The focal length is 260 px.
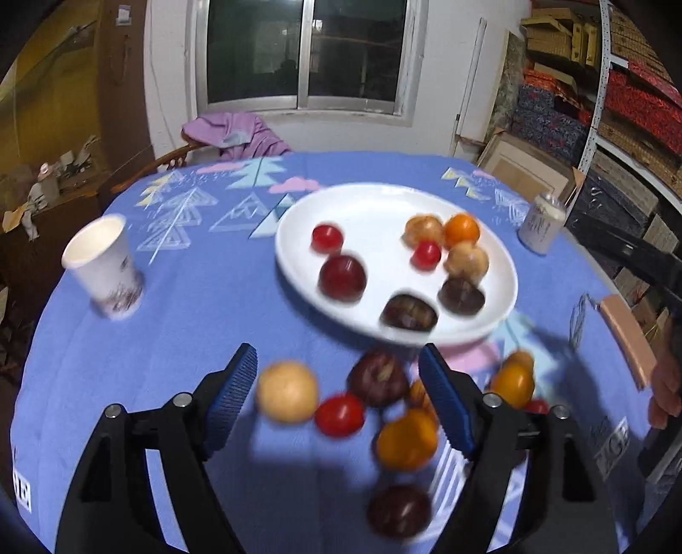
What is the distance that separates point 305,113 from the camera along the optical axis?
1107 mm

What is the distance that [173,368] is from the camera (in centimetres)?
17.1

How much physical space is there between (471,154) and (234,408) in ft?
5.664

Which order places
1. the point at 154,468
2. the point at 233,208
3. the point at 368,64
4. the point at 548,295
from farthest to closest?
the point at 368,64, the point at 233,208, the point at 548,295, the point at 154,468

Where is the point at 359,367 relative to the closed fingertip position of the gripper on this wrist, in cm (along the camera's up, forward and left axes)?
(-2.4, 4.0, -1.5)

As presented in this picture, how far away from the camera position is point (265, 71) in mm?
987

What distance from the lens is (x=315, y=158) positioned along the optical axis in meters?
0.480

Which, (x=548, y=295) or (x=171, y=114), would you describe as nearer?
(x=548, y=295)

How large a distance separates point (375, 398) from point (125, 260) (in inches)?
9.23

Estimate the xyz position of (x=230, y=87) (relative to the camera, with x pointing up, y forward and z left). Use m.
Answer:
(1.011, 1.009, 0.556)

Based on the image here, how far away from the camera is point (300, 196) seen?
1.216 feet

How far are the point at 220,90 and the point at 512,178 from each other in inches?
63.26

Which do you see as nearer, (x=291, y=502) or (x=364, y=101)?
(x=291, y=502)

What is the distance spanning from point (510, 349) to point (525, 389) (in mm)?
71

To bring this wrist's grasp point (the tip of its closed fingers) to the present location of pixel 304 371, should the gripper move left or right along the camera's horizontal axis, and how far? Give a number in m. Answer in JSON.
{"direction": "left", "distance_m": 0.020}

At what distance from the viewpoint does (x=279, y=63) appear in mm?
967

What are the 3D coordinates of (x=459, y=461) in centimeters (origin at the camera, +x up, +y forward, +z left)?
(-12.6, 13.7, -8.6)

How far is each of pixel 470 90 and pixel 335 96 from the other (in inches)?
29.91

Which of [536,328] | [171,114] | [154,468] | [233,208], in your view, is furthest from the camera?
[171,114]

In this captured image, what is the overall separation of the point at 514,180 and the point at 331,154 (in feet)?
3.708

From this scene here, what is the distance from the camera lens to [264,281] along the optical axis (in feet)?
0.813

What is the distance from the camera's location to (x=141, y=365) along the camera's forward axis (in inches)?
6.55

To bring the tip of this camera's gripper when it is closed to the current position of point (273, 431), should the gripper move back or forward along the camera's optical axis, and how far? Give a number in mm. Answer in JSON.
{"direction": "forward", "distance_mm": 19}

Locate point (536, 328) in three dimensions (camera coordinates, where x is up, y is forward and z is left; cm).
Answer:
(-5.2, 22.5, -21.9)

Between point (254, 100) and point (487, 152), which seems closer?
point (254, 100)

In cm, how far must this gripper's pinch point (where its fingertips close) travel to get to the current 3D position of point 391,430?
6.0

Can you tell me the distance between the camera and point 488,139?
1214mm
